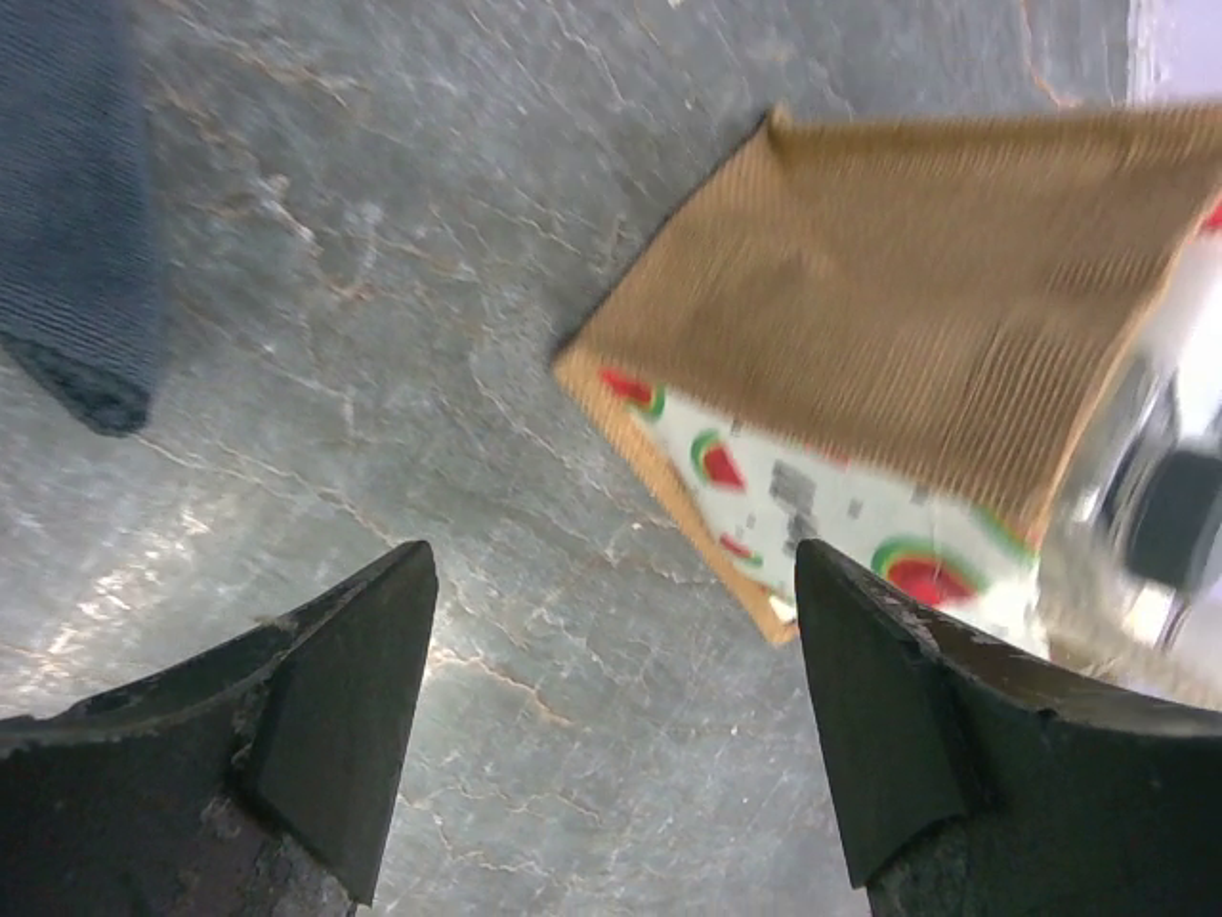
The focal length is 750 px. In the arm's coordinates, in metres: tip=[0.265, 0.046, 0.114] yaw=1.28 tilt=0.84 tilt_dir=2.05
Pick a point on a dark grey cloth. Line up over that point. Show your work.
Dark grey cloth: pixel (83, 310)
Where the gripper would land: (394, 433)
Gap right in the image: about -0.071 m
Gap up in the image: about 0.046 m
Image right, in the arm's axes = (cos(yaw), sin(yaw)) = (cos(1.28), sin(1.28)) = (0.287, 0.958)
Image up, in the arm's axes = (-sin(yaw), cos(yaw)) = (-0.958, 0.287)
Move = gap right * image right + gap up * image up = -0.071 * (0.287, 0.958) + 0.046 * (-0.958, 0.287) = (-0.064, -0.055) m
Target = tip + move = (0.265, 0.046) + (-0.064, -0.055) = (0.201, -0.009) m
Length of the move = sqrt((-0.064)^2 + (-0.055)^2) = 0.084 m
Already lined up (within 0.02 m)? 0.084 >= 0.02, so no
